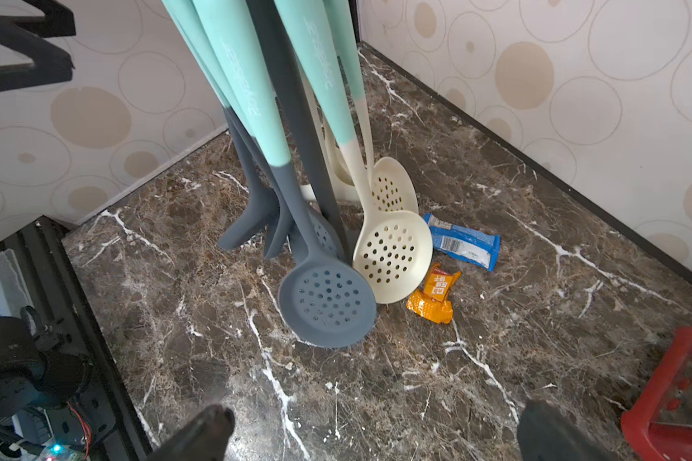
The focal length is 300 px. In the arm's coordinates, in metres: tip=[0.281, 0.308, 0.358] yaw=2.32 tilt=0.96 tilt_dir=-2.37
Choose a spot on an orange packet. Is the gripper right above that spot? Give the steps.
Orange packet: pixel (433, 295)
Where the gripper would land: (387, 419)
Offset right in the picture ≈ 0.070 m
Offset up in the picture ≈ 0.150 m
Picture right, in the arm's axes = (cos(yaw), sin(yaw)) = (cos(2.32), sin(2.32)) = (-0.681, 0.732)
Picture up, in the arm's axes = (-sin(yaw), cos(yaw)) = (-0.732, -0.681)
Move = offset right × picture right + offset up × picture up = 0.070 × (-0.681, 0.732) + 0.150 × (-0.732, -0.681) = (-0.157, -0.051) m
Goal = tip + move = (0.281, 0.308) + (-0.157, -0.051) = (0.124, 0.257) m
Length of the move = √((-0.157)² + (-0.051)²) = 0.165 m
Lined up (within 0.02 m)? 0.165 ≥ 0.02, so no
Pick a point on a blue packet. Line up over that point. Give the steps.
Blue packet: pixel (463, 243)
Where the gripper would land: (387, 419)
Offset right in the picture ≈ 0.120 m
Offset up in the picture ≈ 0.227 m
Picture right, in the arm's axes = (cos(yaw), sin(yaw)) = (cos(2.32), sin(2.32)) = (-0.681, 0.732)
Picture up, in the arm's axes = (-sin(yaw), cos(yaw)) = (-0.732, -0.681)
Move = offset right × picture right + offset up × picture up = 0.120 × (-0.681, 0.732) + 0.227 × (-0.732, -0.681) = (-0.248, -0.067) m
Goal = tip + move = (0.281, 0.308) + (-0.248, -0.067) = (0.033, 0.241) m
Length of the move = √((-0.248)² + (-0.067)²) = 0.257 m
Lined up to begin with (within 0.02 m)? 0.257 ≥ 0.02, so no
